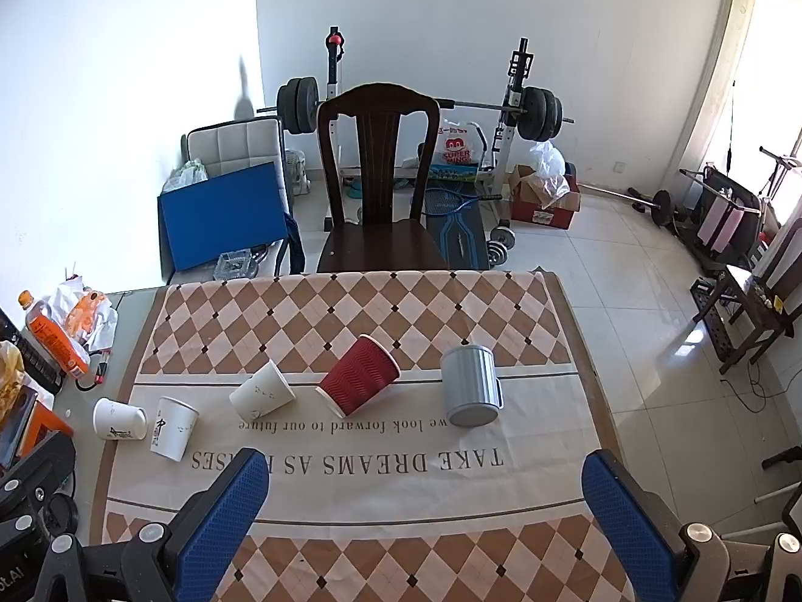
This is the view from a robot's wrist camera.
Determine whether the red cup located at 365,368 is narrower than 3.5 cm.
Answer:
No.
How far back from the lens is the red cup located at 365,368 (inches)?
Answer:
Roughly 21.9 in.
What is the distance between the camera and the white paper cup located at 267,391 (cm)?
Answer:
It's roughly 53.5 cm from the lens.
